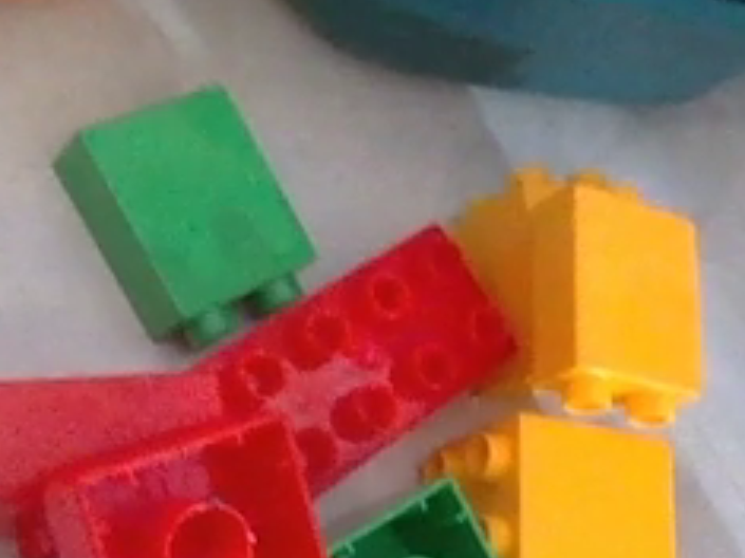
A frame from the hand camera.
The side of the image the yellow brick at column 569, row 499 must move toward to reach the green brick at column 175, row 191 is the left.
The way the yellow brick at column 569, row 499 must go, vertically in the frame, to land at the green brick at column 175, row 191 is up.
